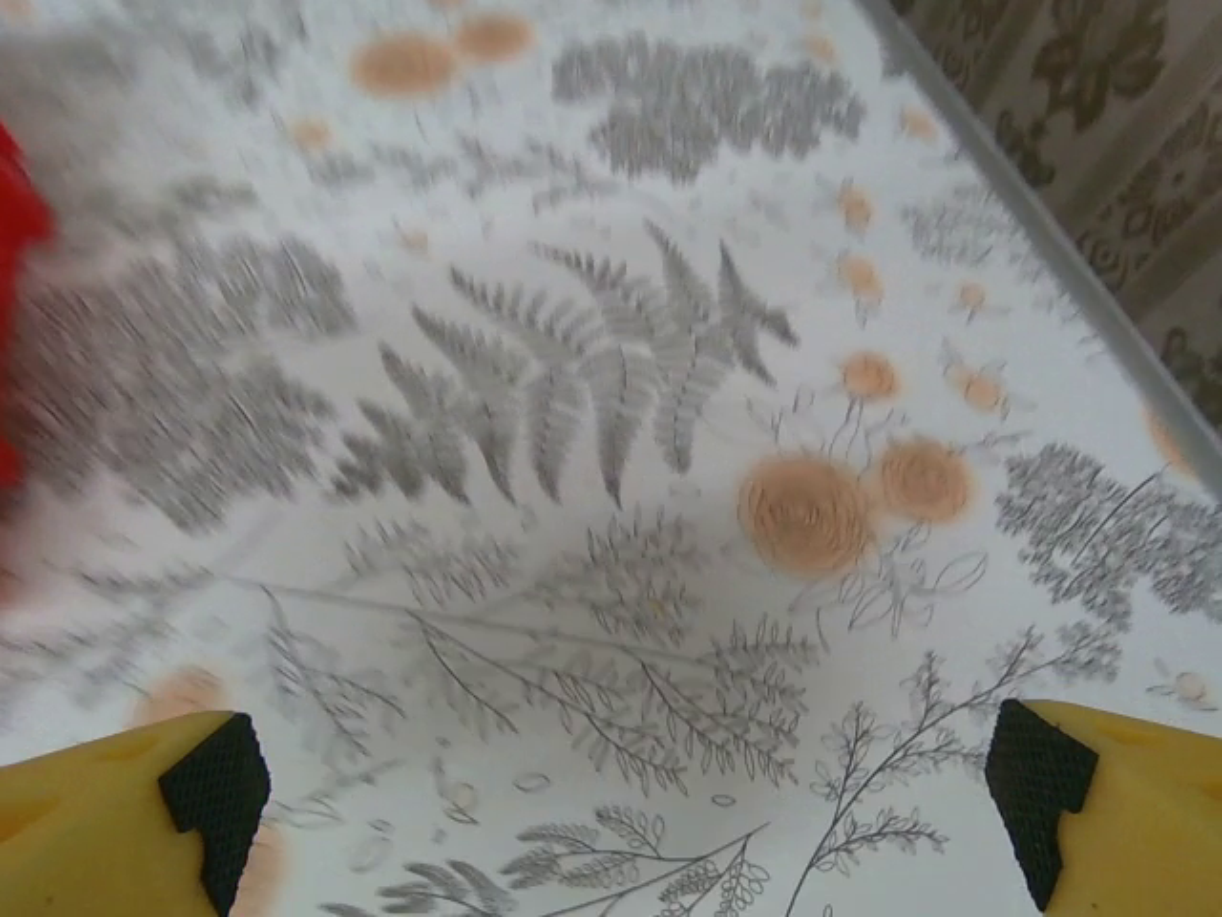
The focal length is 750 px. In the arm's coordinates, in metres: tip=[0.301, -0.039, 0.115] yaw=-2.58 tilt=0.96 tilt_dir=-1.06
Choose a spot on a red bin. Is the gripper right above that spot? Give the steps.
Red bin: at (18, 213)
Spot straight below the gripper: (592, 809)
Gap right in the picture ≈ -0.182 m
Gap up in the picture ≈ 0.169 m
Picture right, in the arm's axes = (cos(yaw), sin(yaw)) = (cos(-2.58), sin(-2.58)) = (-0.846, -0.533)
Picture up, in the arm's axes = (-sin(yaw), cos(yaw)) = (0.533, -0.846)
Move = gap right × picture right + gap up × picture up = -0.182 × (-0.846, -0.533) + 0.169 × (0.533, -0.846) = (0.244, -0.046) m
New position = tip + move = (0.301, -0.039) + (0.244, -0.046) = (0.545, -0.085) m
Distance to move = √(0.244² + (-0.046)²) = 0.248 m
Lined up (within 0.02 m)? 0.248 ≥ 0.02, so no
